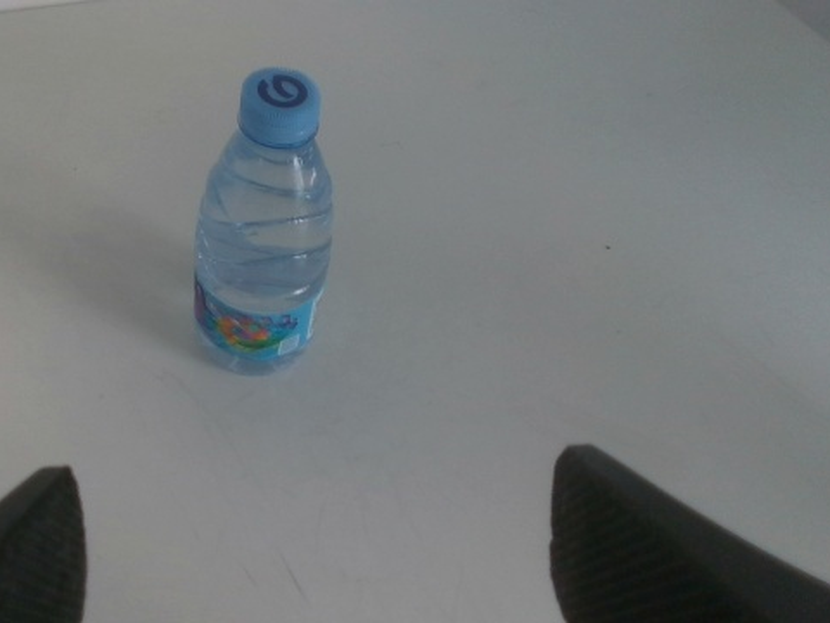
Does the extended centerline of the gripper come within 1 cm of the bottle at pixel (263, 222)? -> no
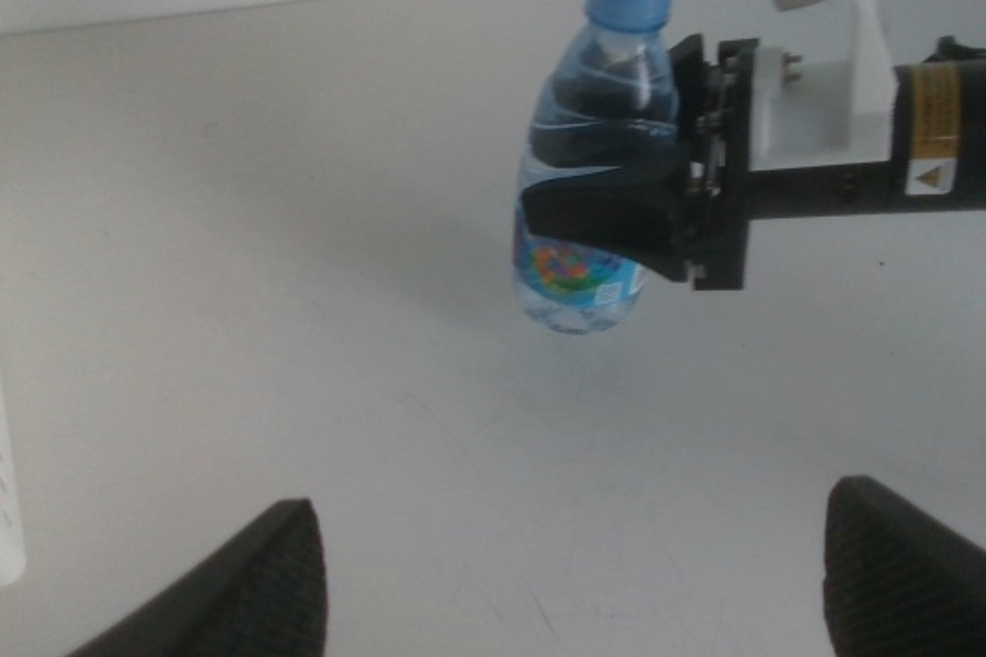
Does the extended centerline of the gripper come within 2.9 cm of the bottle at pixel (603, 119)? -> no
